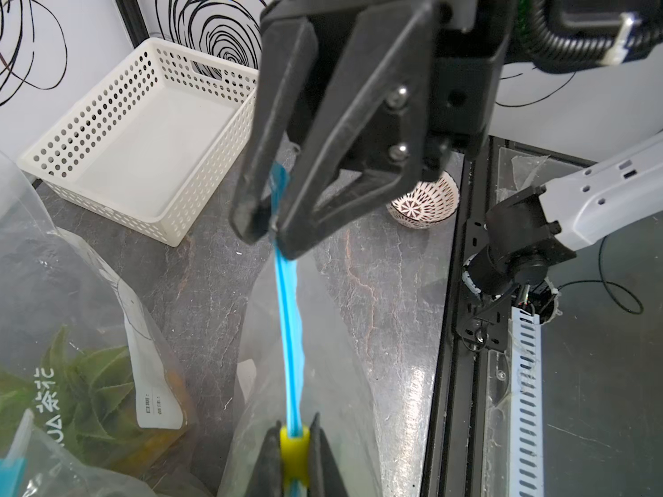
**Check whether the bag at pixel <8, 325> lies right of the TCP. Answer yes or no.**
no

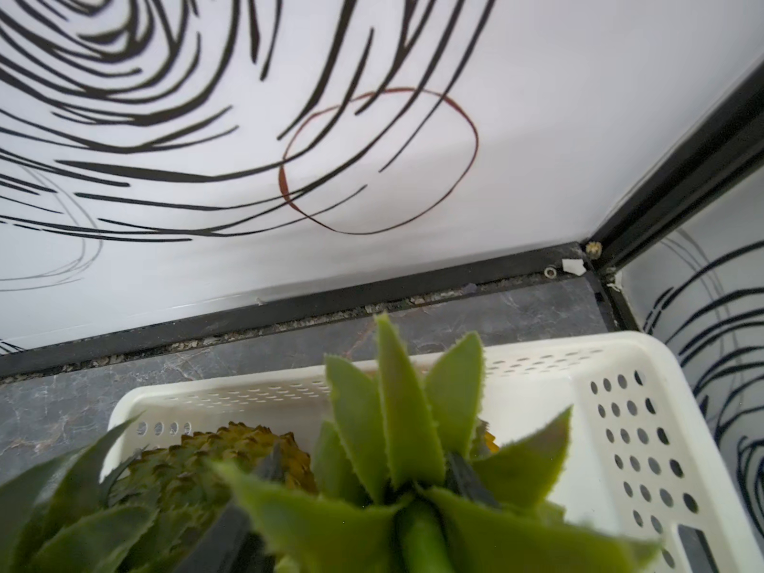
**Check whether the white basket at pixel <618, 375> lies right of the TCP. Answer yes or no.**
yes

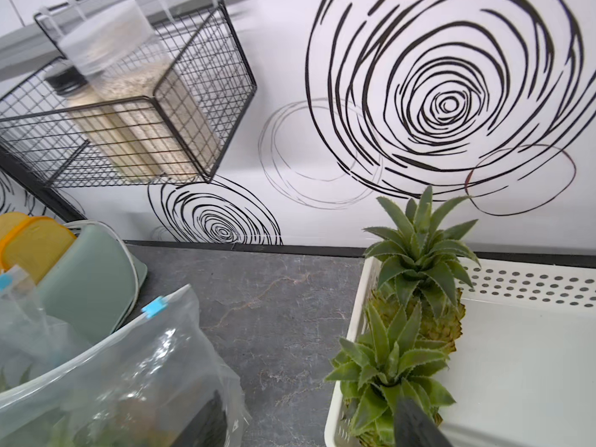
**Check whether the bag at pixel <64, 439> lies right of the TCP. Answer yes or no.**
no

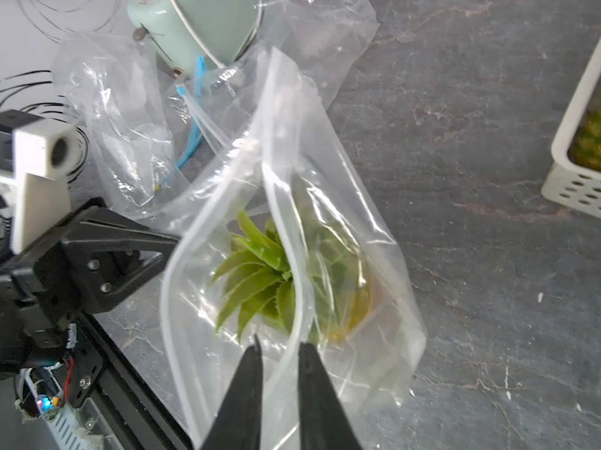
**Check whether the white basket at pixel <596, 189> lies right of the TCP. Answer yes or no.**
yes

